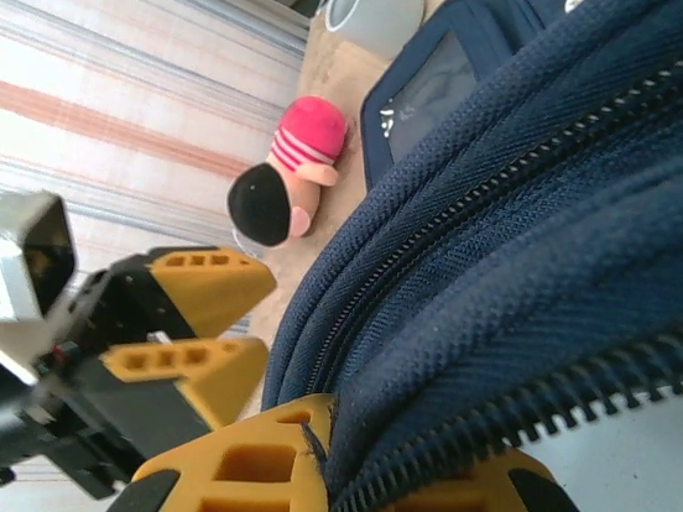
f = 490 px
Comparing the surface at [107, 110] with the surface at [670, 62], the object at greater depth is the surface at [107, 110].
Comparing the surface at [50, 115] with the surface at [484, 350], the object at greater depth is the surface at [50, 115].
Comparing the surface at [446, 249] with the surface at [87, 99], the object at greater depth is the surface at [87, 99].
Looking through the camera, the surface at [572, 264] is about 0.05 meters away.
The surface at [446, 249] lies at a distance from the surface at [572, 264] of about 0.03 meters.
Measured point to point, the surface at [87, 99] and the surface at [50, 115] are 0.05 meters apart.
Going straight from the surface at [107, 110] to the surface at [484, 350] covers 0.70 meters.
